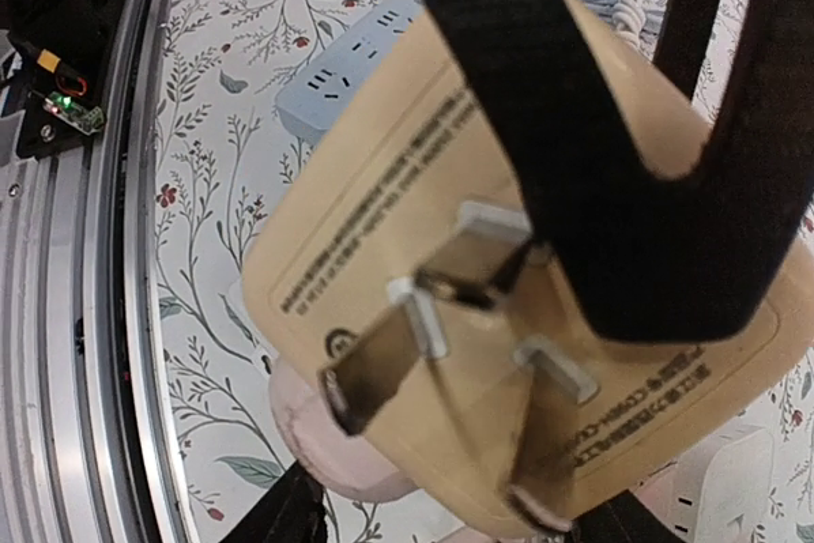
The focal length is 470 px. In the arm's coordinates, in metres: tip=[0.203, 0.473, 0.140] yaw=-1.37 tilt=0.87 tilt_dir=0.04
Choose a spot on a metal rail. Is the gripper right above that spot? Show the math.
Metal rail: pixel (80, 362)
Where the gripper would land: (442, 474)
Offset right in the image ≈ -0.182 m
Offset up in the image ≈ 0.030 m
Image right, in the arm's axes = (cos(yaw), sin(yaw)) = (cos(-1.37), sin(-1.37)) = (0.199, -0.980)
Image up, in the arm's axes = (-sin(yaw), cos(yaw)) = (0.980, 0.199)
Move = offset right · image right + offset up · image up = -0.182 · (0.199, -0.980) + 0.030 · (0.980, 0.199) = (-0.007, 0.184) m
Goal = tip + move = (0.203, 0.473) + (-0.007, 0.184) = (0.196, 0.657) m
Length of the move = √((-0.007)² + 0.184²) = 0.184 m
Lined up (within 0.02 m)? 0.184 ≥ 0.02, so no
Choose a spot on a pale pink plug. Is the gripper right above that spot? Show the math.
Pale pink plug: pixel (327, 449)
Where the gripper would land: (442, 474)
Offset right in the image ≈ -0.024 m
Offset up in the image ≈ 0.007 m
Image right, in the arm's axes = (cos(yaw), sin(yaw)) = (cos(-1.37), sin(-1.37)) = (0.199, -0.980)
Image up, in the arm's axes = (-sin(yaw), cos(yaw)) = (0.980, 0.199)
Move = offset right · image right + offset up · image up = -0.024 · (0.199, -0.980) + 0.007 · (0.980, 0.199) = (0.002, 0.025) m
Goal = tip + move = (0.203, 0.473) + (0.002, 0.025) = (0.205, 0.498) m
Length of the move = √(0.002² + 0.025²) = 0.025 m
Lined up (within 0.02 m)? 0.025 ≥ 0.02, so no
